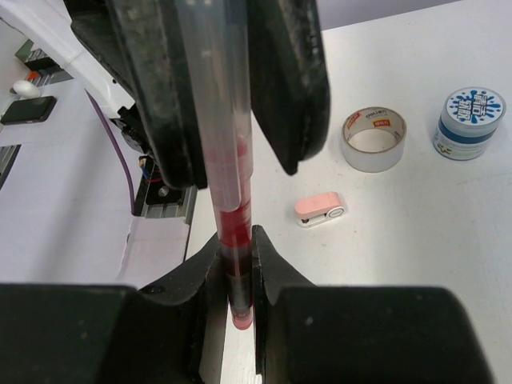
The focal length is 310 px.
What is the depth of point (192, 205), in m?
0.51
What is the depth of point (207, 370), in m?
0.08
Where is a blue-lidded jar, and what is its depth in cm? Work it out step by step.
Position in the image: (474, 110)
Edge pixels: (443, 110), (491, 135)
Apparent size = √((491 - 443)² + (135 - 110)²) = 54 px
Actual size ≈ 6.2 cm
Distance from the camera = focal length · actual size / apparent size = 310 · 6.2 / 54 = 35.6 cm
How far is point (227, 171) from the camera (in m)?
0.07
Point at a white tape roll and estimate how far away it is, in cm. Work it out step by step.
Position in the image: (376, 155)
Edge pixels: (374, 107), (374, 172)
Apparent size = 172 - 107 = 65 px
Actual size ≈ 9.5 cm
Distance from the camera = focal length · actual size / apparent size = 310 · 9.5 / 65 = 45.3 cm
